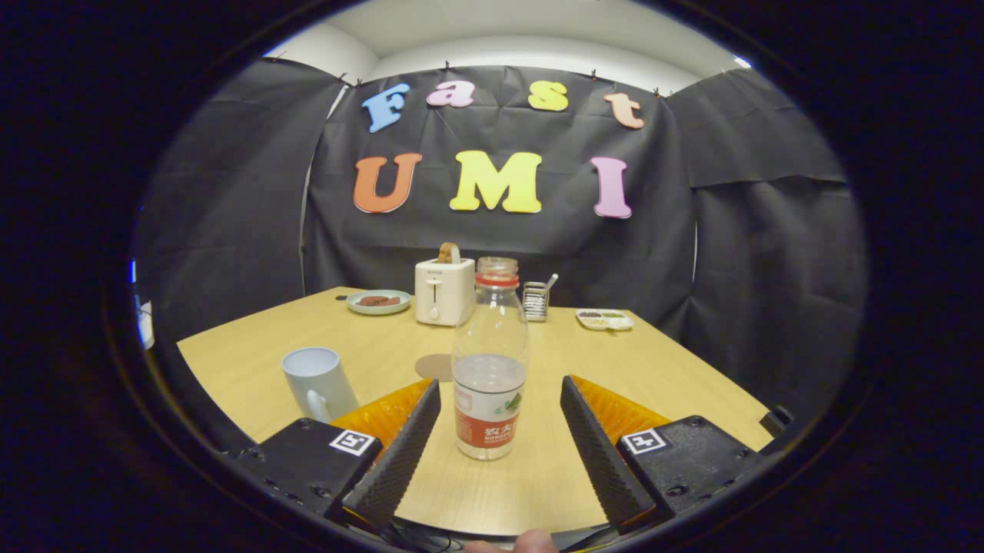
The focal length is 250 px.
the coaster at (432, 367) depth estimate: 38 centimeters
the bottle grip opening: 6 centimeters
